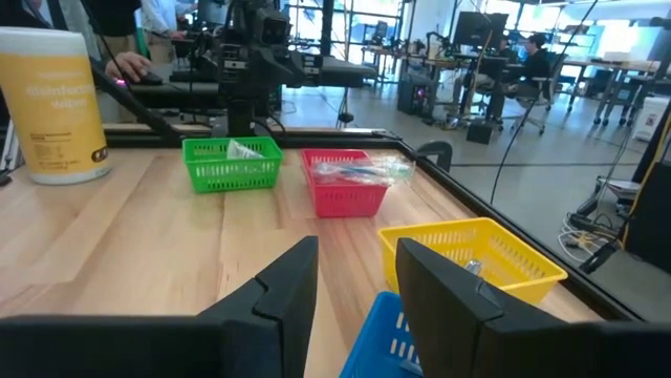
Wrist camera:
[request] Pick the farther one: the surface at column 612, row 97 or the surface at column 266, row 190.
[reply] surface at column 612, row 97
[request] What's the camera depth reading for the surface at column 434, row 275 in centimetres? Number only.
[reply] 7.7
[request] Could you check if the surface at column 565, row 105 is closer to the camera than 1000 cm? Answer yes or no.
[reply] Yes.
